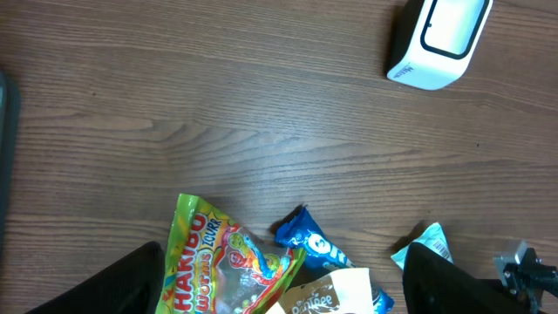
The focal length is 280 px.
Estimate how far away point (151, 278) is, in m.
0.086
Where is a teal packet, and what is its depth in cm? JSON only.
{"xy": [431, 239], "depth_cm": 40.3}
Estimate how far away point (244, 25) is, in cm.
37.7
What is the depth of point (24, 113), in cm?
32.6
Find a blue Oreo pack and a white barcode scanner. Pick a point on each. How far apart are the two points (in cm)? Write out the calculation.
Blue Oreo pack: pixel (299, 235), depth ~ 34.8 cm
White barcode scanner: pixel (440, 25), depth ~ 34.8 cm
Gap across the image ~ 31.3 cm
Depth gap = 34.8 - 34.8 = 0.0 cm
Total distance = sqrt(gap across the image**2 + depth gap**2) = sqrt(31.3**2 + 0.0**2) = 31.3 cm
